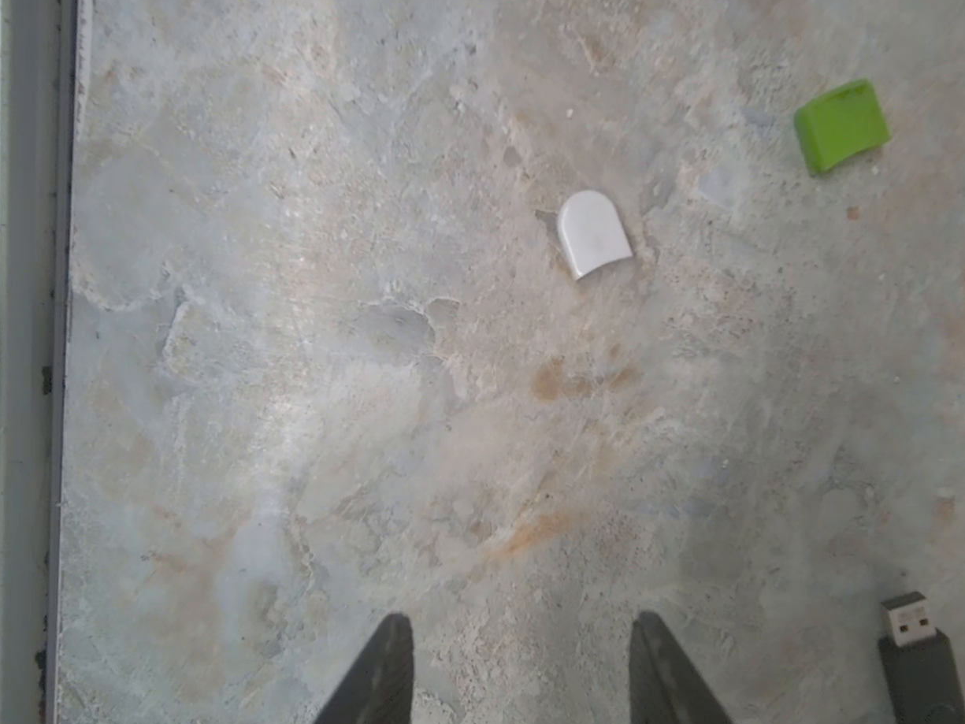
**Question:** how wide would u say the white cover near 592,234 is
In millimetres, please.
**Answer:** about 18 mm

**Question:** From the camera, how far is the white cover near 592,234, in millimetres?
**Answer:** about 146 mm

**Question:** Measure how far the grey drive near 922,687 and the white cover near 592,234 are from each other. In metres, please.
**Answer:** about 0.161 m

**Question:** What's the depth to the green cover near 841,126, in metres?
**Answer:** about 0.143 m

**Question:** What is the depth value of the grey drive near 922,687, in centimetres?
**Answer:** about 15.9 cm

